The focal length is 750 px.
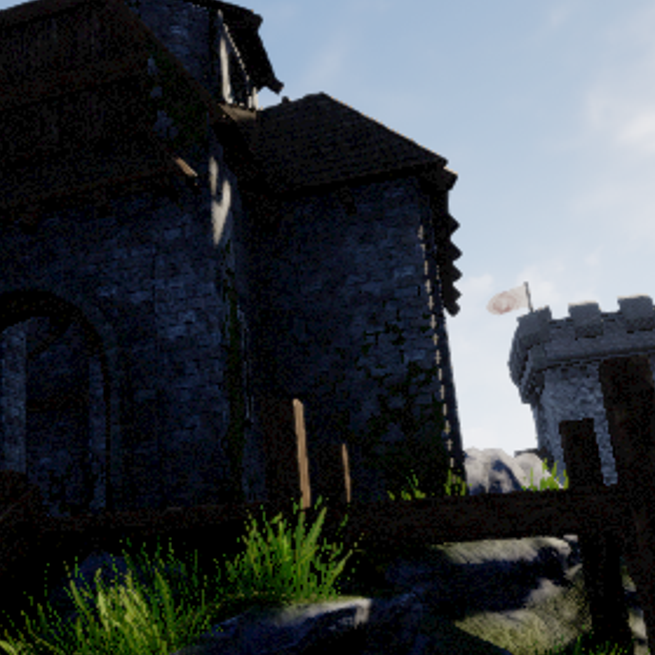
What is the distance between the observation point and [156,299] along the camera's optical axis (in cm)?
1060

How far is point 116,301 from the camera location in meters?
10.8

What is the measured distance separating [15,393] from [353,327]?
6.91 meters

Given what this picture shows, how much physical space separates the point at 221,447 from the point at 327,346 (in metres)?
3.84

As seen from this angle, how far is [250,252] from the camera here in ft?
45.0

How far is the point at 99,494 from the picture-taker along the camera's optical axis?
1850 cm

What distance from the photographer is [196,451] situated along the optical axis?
9.86 meters

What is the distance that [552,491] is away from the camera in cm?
656

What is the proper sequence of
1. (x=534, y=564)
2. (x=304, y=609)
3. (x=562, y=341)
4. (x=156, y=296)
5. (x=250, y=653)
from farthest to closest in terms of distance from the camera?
(x=562, y=341) → (x=156, y=296) → (x=534, y=564) → (x=304, y=609) → (x=250, y=653)

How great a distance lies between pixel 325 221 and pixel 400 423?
12.8 ft

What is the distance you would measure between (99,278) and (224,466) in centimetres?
349

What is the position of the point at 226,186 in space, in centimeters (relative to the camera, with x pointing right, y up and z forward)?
(-165, 219, 1182)

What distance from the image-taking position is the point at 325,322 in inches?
524

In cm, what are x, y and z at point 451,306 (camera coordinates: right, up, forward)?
(295, 48, 1967)

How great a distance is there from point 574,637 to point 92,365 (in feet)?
46.7

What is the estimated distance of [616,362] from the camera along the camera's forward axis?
677 cm

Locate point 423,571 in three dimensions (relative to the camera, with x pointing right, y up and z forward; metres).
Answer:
(1.10, -2.95, 9.17)

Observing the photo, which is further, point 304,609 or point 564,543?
point 564,543

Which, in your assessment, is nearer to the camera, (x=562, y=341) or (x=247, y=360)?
(x=247, y=360)

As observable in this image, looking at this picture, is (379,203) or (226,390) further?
(379,203)

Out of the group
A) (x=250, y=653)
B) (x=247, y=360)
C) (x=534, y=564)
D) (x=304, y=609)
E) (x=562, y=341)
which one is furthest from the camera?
(x=562, y=341)

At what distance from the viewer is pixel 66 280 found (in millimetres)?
10997

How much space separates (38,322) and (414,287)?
1216 cm
